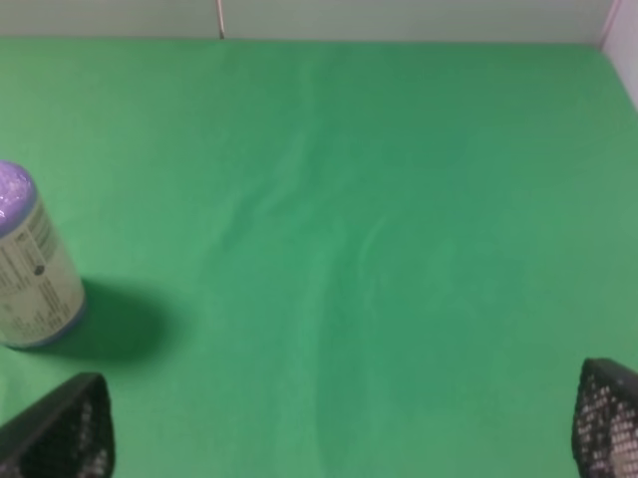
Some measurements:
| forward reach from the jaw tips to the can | 22.8 cm |
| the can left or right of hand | Left |
